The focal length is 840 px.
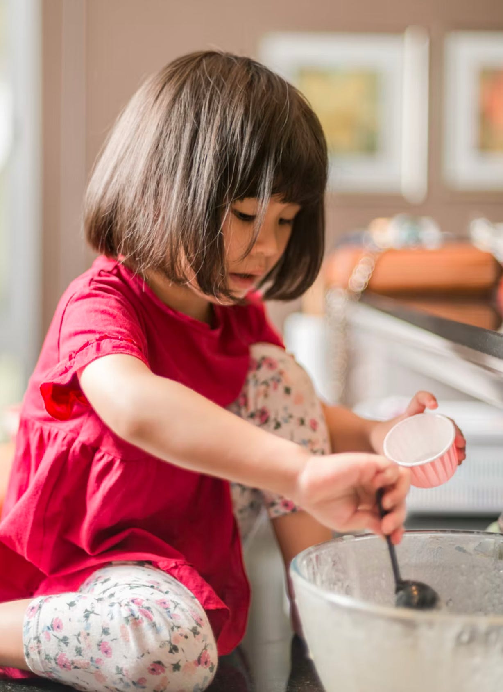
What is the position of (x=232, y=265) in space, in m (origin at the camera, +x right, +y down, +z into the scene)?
(-0.02, -0.08, 0.84)

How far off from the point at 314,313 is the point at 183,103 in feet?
6.35

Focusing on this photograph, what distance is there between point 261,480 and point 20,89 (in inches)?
121

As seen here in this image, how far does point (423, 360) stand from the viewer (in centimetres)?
113

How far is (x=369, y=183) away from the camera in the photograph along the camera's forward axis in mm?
3500

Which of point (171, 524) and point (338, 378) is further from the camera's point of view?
point (338, 378)

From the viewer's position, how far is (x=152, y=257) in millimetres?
828

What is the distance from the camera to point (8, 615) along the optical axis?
782 mm

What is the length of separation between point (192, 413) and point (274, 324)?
2.79 metres

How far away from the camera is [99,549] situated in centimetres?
81

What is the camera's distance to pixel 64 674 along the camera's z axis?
2.46ft

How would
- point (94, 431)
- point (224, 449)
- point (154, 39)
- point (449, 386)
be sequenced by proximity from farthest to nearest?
point (154, 39) > point (449, 386) > point (94, 431) > point (224, 449)

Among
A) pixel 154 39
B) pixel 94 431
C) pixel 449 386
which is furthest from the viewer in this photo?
pixel 154 39

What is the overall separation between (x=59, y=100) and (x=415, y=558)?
9.80ft

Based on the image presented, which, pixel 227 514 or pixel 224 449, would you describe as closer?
pixel 224 449

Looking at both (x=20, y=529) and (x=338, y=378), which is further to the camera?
(x=338, y=378)

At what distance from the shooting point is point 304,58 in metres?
3.42

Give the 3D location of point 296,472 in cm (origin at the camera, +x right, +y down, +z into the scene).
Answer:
(3, 9, 60)

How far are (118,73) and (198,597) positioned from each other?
113 inches

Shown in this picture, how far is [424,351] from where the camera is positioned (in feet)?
3.54

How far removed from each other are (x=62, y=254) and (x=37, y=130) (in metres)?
0.50

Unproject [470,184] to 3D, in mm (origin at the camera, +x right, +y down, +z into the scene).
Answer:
(912, -674, 3510)

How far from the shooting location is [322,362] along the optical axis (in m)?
2.34
